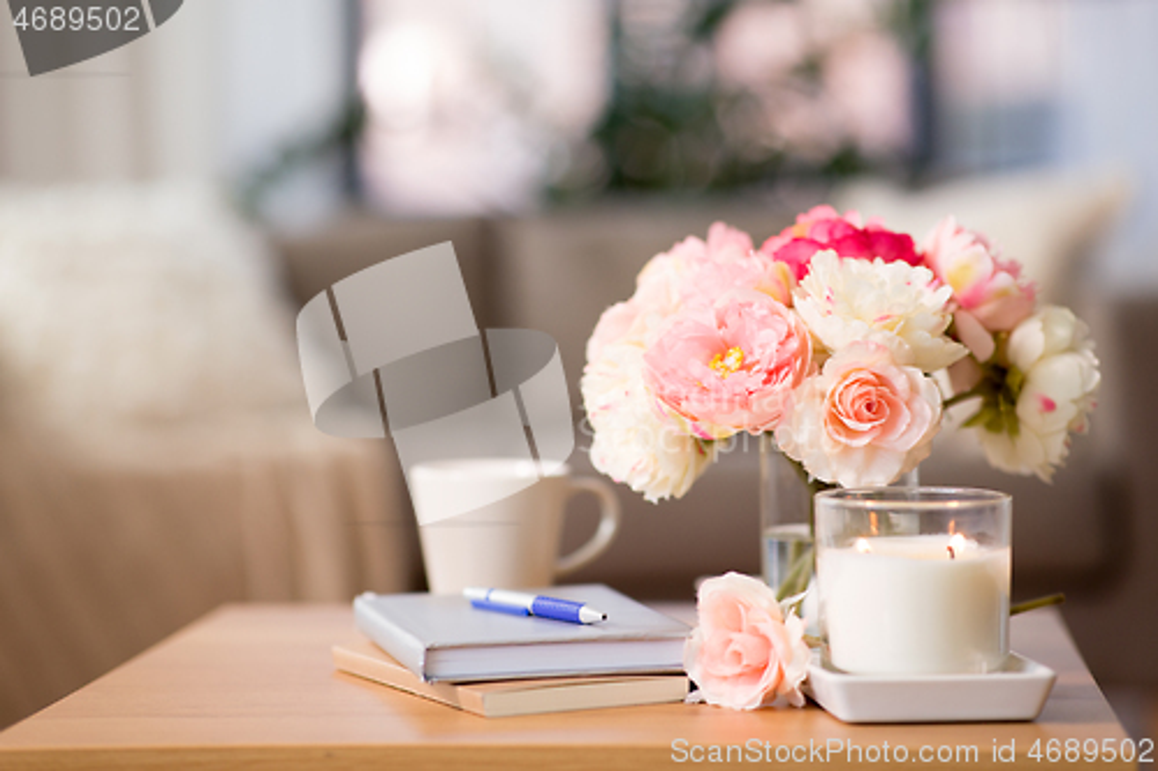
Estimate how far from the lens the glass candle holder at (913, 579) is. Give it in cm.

Its depth is about 89.4 centimetres.

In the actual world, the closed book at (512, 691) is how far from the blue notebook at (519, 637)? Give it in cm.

approx 3.2 centimetres

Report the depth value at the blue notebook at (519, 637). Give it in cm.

95.9 centimetres.

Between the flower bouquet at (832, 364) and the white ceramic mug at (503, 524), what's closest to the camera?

It's the flower bouquet.

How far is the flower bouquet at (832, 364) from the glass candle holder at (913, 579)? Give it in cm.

About 11.8 centimetres.

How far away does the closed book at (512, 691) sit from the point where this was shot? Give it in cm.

The camera is 93.7 centimetres from the closed book at (512, 691).

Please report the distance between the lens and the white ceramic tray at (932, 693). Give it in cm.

The camera is 89.9 centimetres from the white ceramic tray at (932, 693).

